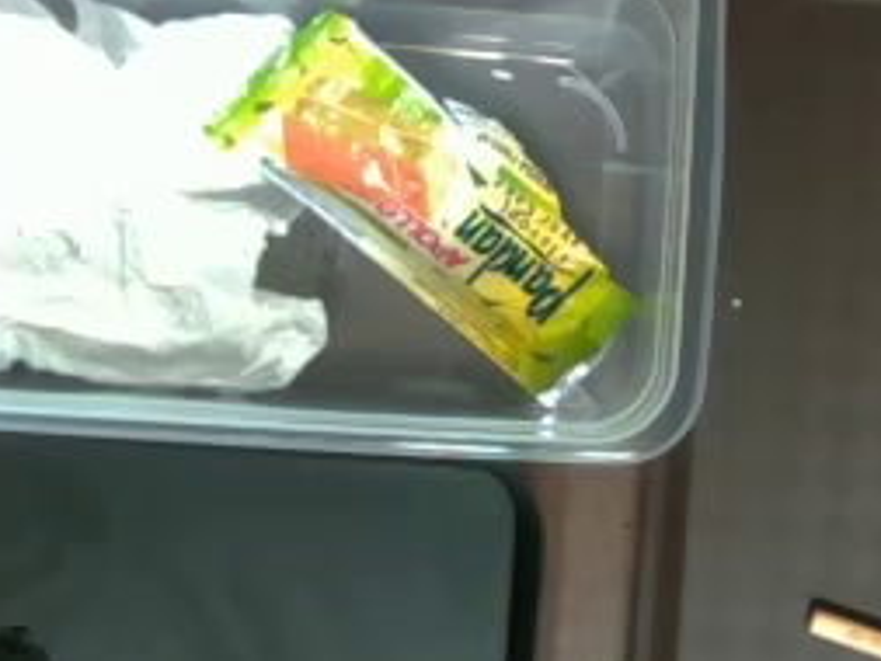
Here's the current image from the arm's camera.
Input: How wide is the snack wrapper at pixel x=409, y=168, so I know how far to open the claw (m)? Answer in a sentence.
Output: In reality, the snack wrapper at pixel x=409, y=168 is 0.056 m wide.
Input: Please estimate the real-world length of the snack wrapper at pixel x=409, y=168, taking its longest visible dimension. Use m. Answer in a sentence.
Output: Tip to tip, the snack wrapper at pixel x=409, y=168 measures about 0.130 m.
